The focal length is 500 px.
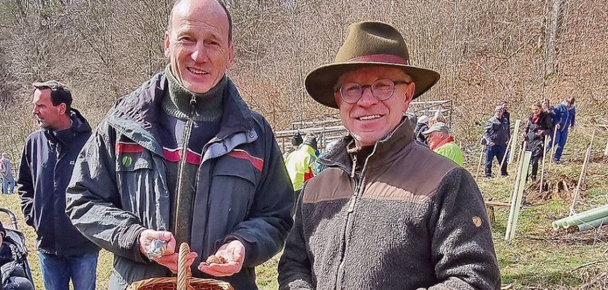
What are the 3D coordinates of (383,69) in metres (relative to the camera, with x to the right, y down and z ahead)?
(0.26, -0.24, 1.62)

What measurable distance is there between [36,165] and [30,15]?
29302 mm

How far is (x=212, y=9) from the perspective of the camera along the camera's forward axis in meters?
1.83

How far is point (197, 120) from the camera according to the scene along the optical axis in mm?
1921

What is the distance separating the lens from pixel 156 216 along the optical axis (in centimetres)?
180

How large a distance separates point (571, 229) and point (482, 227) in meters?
7.14

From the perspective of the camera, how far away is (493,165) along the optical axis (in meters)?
14.1

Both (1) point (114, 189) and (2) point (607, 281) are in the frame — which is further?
(2) point (607, 281)

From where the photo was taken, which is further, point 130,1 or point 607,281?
point 130,1

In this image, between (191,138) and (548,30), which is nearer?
(191,138)

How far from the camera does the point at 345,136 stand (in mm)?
1842

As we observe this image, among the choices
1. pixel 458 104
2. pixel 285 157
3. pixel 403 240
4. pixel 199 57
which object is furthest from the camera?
pixel 458 104

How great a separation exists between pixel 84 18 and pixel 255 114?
2450 cm

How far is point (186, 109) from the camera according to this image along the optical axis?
6.32ft

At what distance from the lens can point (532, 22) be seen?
20766mm

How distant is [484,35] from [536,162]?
10705 mm

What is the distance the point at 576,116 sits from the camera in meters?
17.1

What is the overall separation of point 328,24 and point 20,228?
14.7m

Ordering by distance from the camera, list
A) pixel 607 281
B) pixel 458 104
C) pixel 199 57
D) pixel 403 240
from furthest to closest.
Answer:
pixel 458 104, pixel 607 281, pixel 199 57, pixel 403 240

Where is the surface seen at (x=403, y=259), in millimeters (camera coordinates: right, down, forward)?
(297, 341, 1505)

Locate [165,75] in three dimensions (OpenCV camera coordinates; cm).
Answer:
(-55, -28, 201)

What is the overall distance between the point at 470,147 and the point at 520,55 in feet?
19.9
